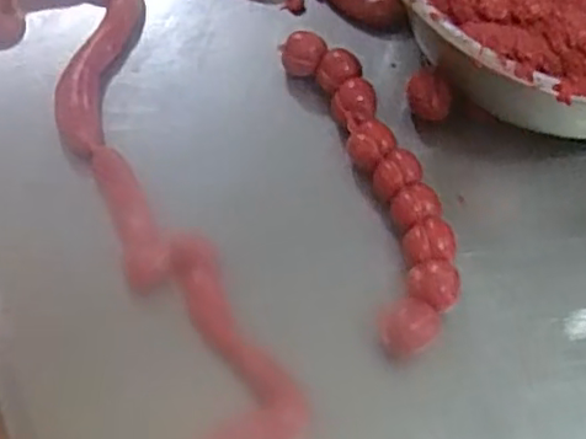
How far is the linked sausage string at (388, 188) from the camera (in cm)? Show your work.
Edge pixels: (308, 30), (421, 348)
Physical size ≈ 25.8 cm
Size in pixels = √((421 - 308)² + (348 - 30)²) = 337 px
Focal length ≈ 760 px
Distance from the camera = focal length × physical size / size in pixels = 760 × 25.8 / 337 = 58.2 cm
